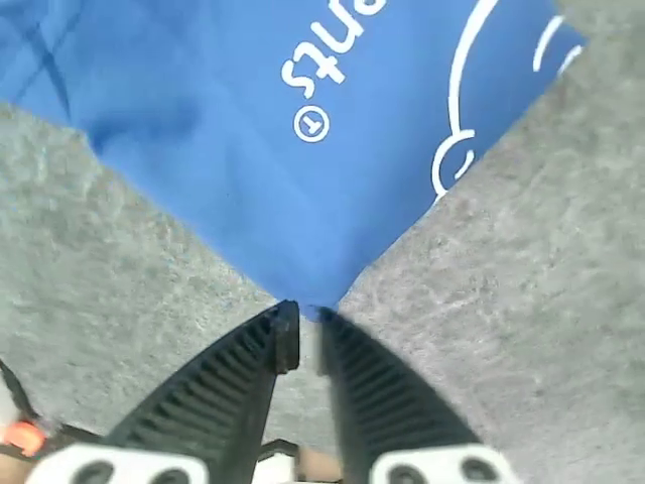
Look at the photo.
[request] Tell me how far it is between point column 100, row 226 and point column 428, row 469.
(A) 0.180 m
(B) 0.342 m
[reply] (A) 0.180 m
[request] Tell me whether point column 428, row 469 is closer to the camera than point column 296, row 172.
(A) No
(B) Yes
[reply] (B) Yes
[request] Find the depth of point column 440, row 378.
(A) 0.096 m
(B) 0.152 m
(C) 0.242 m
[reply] (C) 0.242 m
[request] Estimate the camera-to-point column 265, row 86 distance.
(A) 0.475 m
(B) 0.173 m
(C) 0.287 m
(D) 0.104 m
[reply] (B) 0.173 m
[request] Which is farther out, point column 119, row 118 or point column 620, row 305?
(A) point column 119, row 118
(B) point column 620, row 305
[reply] (B) point column 620, row 305
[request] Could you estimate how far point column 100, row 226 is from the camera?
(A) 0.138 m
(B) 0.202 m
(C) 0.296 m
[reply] (B) 0.202 m
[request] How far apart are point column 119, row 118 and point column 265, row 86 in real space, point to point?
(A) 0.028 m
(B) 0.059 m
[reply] (B) 0.059 m
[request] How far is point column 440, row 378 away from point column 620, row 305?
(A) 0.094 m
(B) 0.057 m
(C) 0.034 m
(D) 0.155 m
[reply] (A) 0.094 m
